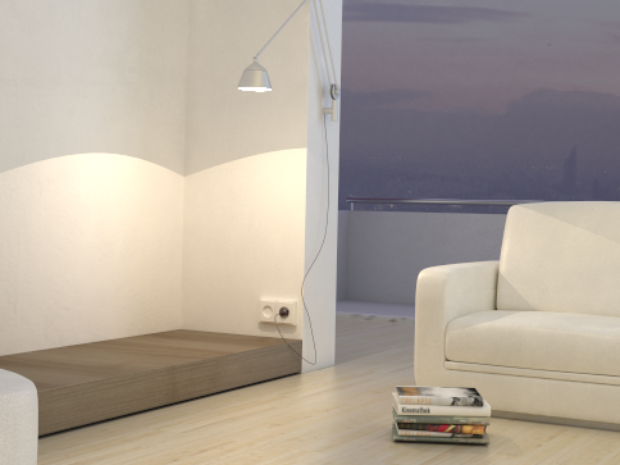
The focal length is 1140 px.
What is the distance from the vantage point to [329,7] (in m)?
5.65

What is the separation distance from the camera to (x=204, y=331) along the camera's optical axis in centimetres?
576

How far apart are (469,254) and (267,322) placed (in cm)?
374

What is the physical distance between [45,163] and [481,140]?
811 centimetres

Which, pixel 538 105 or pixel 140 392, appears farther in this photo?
pixel 538 105

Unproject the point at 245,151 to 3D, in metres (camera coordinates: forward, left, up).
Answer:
(5.64, 0.32, 0.40)

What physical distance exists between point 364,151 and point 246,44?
654 centimetres

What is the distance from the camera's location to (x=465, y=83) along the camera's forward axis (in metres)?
12.3

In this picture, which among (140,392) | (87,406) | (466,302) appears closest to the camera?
(87,406)

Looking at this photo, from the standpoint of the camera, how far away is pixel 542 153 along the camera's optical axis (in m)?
12.5

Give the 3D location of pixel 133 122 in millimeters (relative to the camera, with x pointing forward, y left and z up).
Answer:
(5417, 845, 529)

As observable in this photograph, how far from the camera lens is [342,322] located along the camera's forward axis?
7980mm

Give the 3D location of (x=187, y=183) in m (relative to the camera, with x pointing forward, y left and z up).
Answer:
(5.80, 0.63, 0.25)

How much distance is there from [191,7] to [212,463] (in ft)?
9.54

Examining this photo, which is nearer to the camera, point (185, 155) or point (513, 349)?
point (513, 349)

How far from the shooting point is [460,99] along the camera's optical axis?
12.3m

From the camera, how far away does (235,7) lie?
566cm

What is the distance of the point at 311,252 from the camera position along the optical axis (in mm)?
5554

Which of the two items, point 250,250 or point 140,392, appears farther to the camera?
point 250,250

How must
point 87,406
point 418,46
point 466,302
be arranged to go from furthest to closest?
point 418,46
point 466,302
point 87,406

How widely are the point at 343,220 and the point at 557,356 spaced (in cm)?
515

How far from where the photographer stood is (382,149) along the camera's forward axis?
12146mm

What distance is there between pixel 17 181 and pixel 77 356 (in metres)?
0.77
